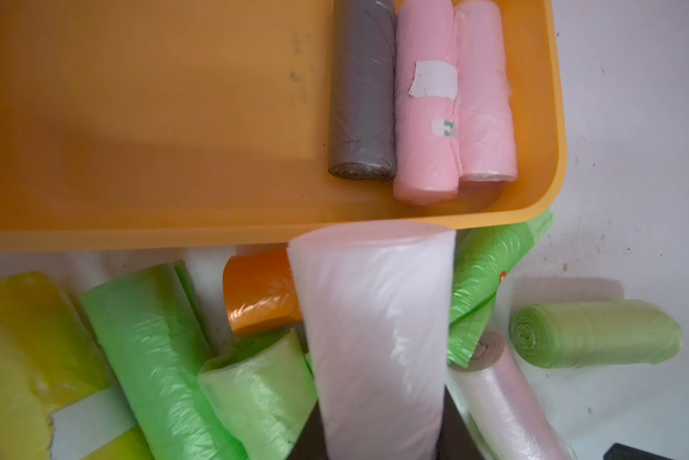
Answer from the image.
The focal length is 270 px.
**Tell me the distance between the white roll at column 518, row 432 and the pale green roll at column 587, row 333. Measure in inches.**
Roughly 3.6 in

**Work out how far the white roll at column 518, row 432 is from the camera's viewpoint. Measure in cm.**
Roughly 19.2 cm

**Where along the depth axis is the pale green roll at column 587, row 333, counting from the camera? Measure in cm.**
Roughly 21.2 cm

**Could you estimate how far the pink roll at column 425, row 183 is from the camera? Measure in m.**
Roughly 0.184 m

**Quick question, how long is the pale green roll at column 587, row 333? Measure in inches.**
Roughly 6.3 in

